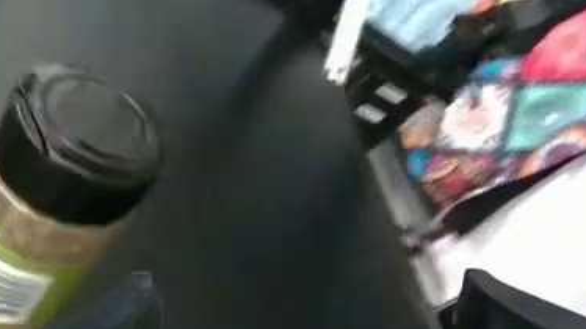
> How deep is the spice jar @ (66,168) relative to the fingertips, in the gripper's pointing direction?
Approx. 2.6 cm.
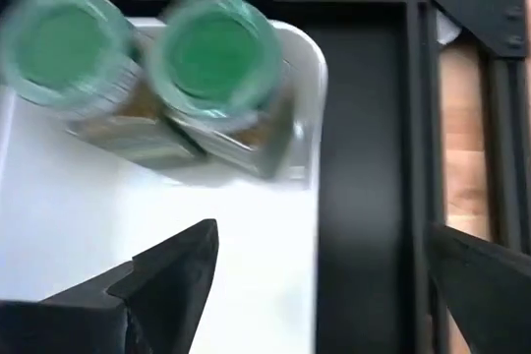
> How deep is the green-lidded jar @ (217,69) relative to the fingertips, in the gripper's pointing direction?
Approx. 1.5 cm.
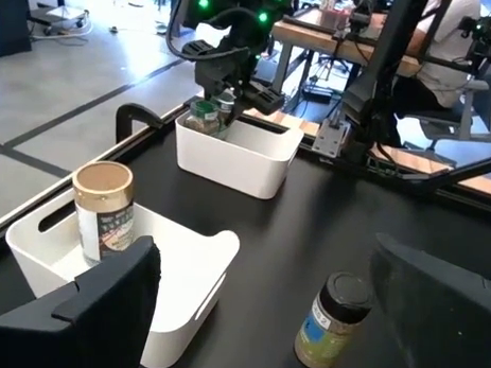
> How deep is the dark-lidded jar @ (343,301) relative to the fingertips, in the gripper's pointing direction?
Approx. 14.5 cm.
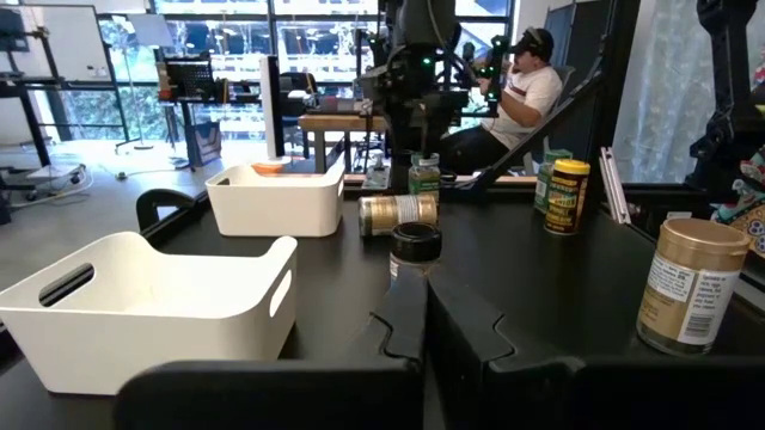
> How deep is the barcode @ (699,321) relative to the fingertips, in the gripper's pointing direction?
Approx. 18.1 cm.
